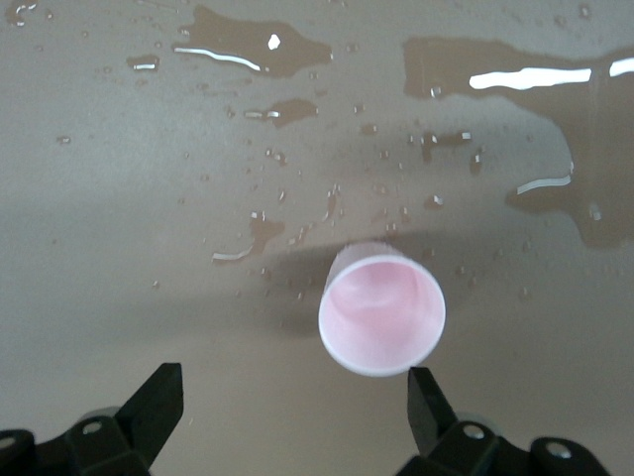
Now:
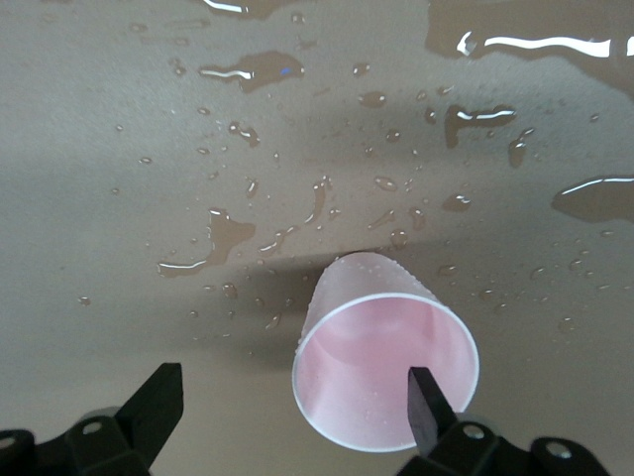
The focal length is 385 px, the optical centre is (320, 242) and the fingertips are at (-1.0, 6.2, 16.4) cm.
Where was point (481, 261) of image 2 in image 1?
[455, 246]
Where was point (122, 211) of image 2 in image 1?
[186, 216]
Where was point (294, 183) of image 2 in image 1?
[313, 192]
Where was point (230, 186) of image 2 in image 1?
[266, 195]
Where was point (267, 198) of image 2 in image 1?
[293, 203]
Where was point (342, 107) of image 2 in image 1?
[346, 136]
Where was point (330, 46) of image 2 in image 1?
[337, 93]
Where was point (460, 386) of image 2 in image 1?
[433, 326]
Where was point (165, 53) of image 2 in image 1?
[221, 102]
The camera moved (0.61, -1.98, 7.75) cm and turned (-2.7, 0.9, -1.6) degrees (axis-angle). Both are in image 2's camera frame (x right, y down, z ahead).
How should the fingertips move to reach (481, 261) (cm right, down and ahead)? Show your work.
In image 1: (455, 246)
Lens distortion: small
Without the rotation = (455, 246) rotated by (2.7, -0.9, 1.6) degrees = (448, 232)
Disparity in x = 448 - 481 = -33 px
Pixels from centre = 448 - 320 = 128 px
Depth = (focal length · move right - pixels from centre · move ahead) / disparity = (385 · 0.61 - 128 · 7.75) / (-33) = (234.85 - 992) / (-33) = -757.15 / (-33) = 22.9 cm
Right of the camera = (x - centre x) · depth / focal length = (481 - 320) · 22.9 / 385 = 9.6 cm
Down from the camera = (y - centre y) · depth / focal length = (261 - 242) · 22.9 / 385 = 1.1 cm
Offset = (right, down, depth) - fingertips = (9.6, 1.1, 22.9) - (-1.0, 6.2, 16.4) = (10.6, -5.1, 6.5) cm
Between the fingers? no
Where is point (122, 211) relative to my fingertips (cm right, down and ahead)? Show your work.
In image 1: (186, 216)
Lens distortion: small
Without the rotation = (186, 216) rotated by (2.7, -0.9, 1.6) degrees = (180, 194)
Disparity in x = 180 - 122 = 58 px
Pixels from centre = 180 - 320 = -140 px
Depth = (focal length · move right - pixels from centre · move ahead) / disparity = (385 · 0.61 - (-140) · 7.75) / 58 = (234.85 - (-1085)) / 58 = 1319.85 / 58 = 22.8 cm
Right of the camera = (x - centre x) · depth / focal length = (122 - 320) · 22.8 / 385 = -11.7 cm
Down from the camera = (y - centre y) · depth / focal length = (211 - 242) · 22.8 / 385 = -1.8 cm
Offset = (right, down, depth) - fingertips = (-11.7, -1.8, 22.8) - (-1.0, 6.2, 16.4) = (-10.7, -8.0, 6.4) cm
Between the fingers? no
